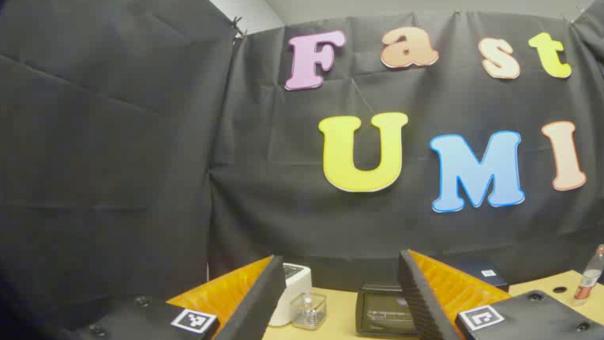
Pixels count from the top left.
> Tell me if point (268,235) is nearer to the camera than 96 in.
yep
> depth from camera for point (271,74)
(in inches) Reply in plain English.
Its depth is about 45 in.
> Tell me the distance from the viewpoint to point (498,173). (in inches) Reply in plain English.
It's roughly 28 in from the lens.
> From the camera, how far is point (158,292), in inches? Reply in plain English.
Depth: 30 in.
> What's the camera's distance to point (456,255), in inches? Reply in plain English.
Its depth is about 29 in.
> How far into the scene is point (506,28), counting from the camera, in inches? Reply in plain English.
It's about 28 in away.
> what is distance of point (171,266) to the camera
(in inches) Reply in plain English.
It's about 33 in away.
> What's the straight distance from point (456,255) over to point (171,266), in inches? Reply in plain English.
They're about 42 in apart.
